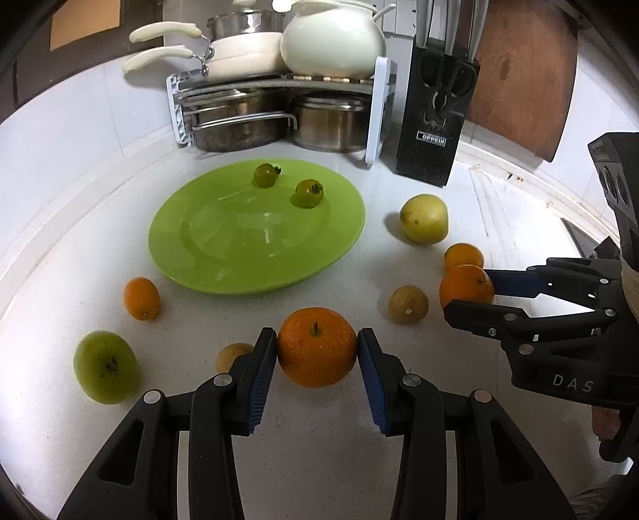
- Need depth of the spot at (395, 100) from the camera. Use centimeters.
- roughly 39.9 centimeters
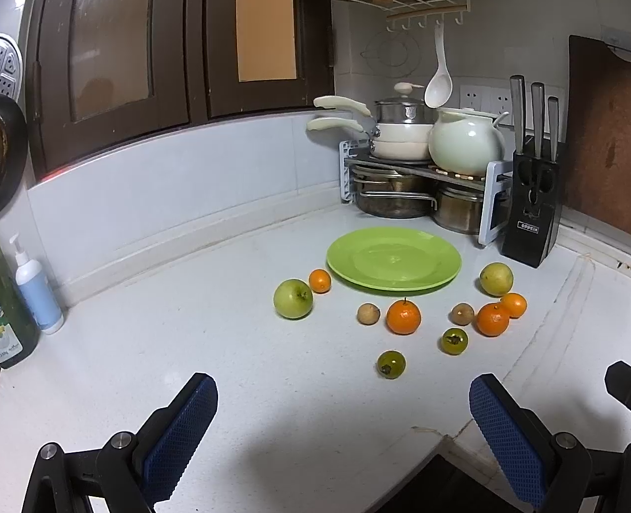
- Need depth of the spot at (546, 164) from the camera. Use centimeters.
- roughly 36.6 centimeters
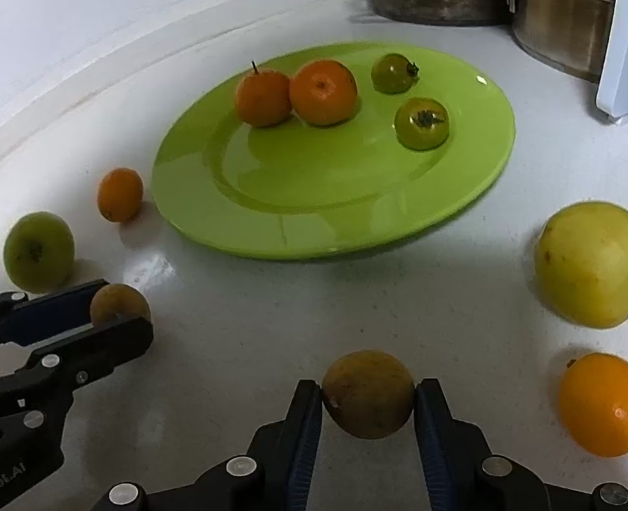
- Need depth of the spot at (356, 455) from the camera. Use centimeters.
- roughly 12.8 centimeters
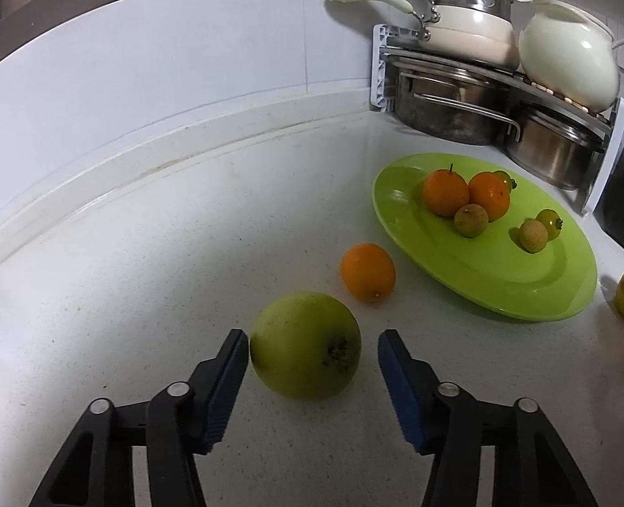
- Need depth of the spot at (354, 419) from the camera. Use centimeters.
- roughly 11.9 centimeters
